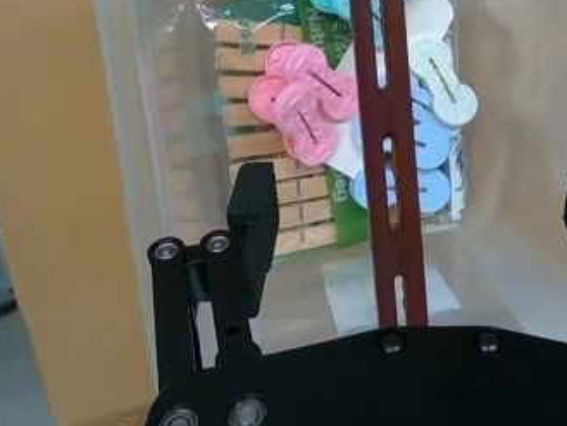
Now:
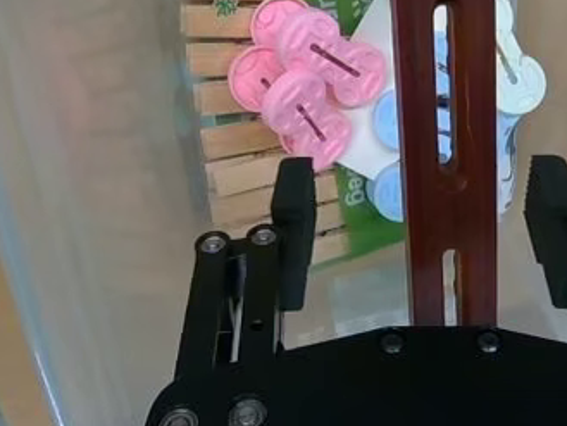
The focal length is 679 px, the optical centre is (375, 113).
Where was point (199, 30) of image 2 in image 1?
[228, 65]
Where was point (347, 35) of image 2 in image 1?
[332, 66]
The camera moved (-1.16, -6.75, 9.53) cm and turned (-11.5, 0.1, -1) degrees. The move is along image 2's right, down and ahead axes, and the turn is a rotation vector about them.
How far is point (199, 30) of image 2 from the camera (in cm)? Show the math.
In image 1: (228, 65)
Lens distortion: small
Corrected for the turn = (228, 65) rotated by (11.5, -0.1, 1) degrees = (224, -79)
Disparity in y = -79 - 30 = -109 px
Pixels from centre = -79 - 113 = -192 px
Depth = (focal length * move down - pixels from centre * move ahead) / disparity = (679 * (-6.75) - (-192) * 9.53) / (-109) = (-4583.25 - (-1829.76)) / (-109) = -2753.49 / (-109) = 25.3 cm
